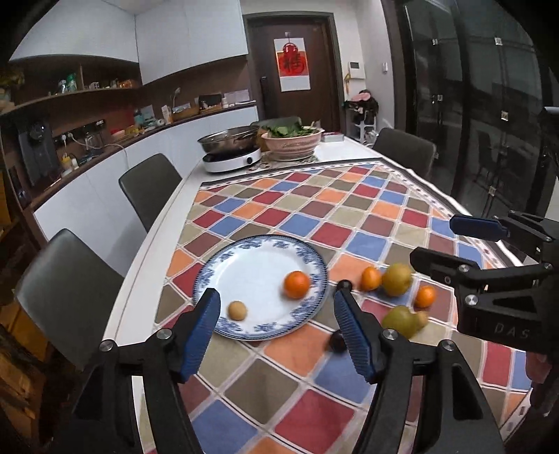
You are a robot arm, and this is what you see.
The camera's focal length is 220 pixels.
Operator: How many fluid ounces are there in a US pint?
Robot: There are 16 US fluid ounces in a US pint.
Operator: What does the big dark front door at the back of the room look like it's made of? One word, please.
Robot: Wood
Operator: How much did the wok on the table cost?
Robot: Can't tell from a photo.
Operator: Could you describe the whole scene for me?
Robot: A dining table with a colourful checked covering stands in a room with dark chairs around it and white cabinets along the left. On the table are a patterned plate, several pieces of fruit, a wok and a bowl of greens, while black robotic gripper parts reach in from the edges. A dark door with a red decoration is at the back.
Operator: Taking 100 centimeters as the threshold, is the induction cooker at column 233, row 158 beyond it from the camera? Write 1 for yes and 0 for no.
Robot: 0
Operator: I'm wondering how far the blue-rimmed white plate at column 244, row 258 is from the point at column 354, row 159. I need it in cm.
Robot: 64.7 centimeters
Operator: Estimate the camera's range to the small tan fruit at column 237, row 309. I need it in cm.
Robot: 27.9 centimeters
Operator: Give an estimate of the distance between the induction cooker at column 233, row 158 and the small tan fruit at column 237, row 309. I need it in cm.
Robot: 63.8 centimeters
